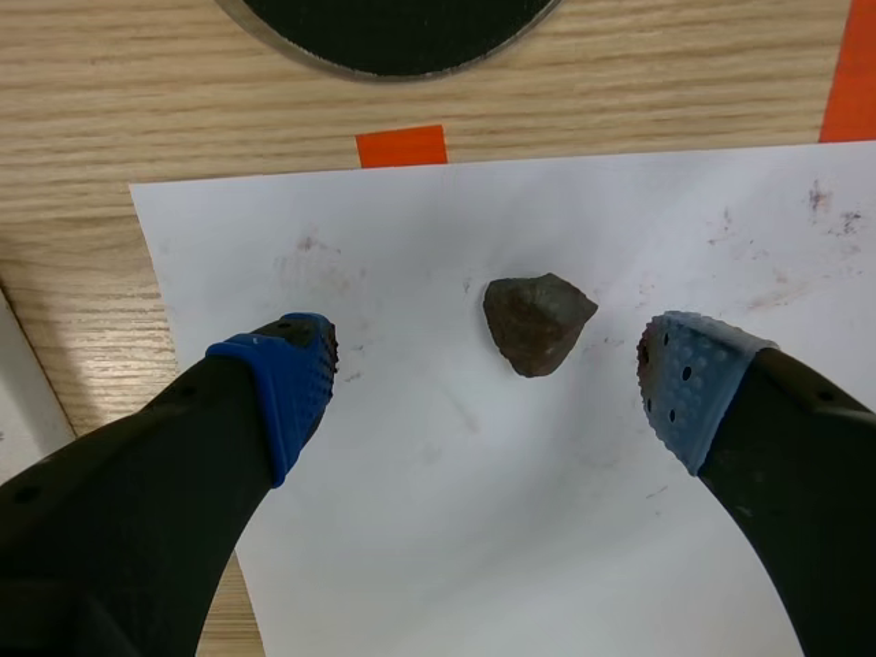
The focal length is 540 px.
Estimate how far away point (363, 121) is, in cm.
12.1
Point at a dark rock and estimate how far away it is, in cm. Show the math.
Position in the image: (538, 322)
Endpoints: (486, 290), (573, 348)
Size in pixels = √((573 - 486)² + (348 - 290)²) = 105 px
Actual size ≈ 2.5 cm
Distance = focal length · actual size / size in pixels = 540 · 2.5 / 105 = 12.9 cm
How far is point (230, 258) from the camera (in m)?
0.137
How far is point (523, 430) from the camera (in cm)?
15.6
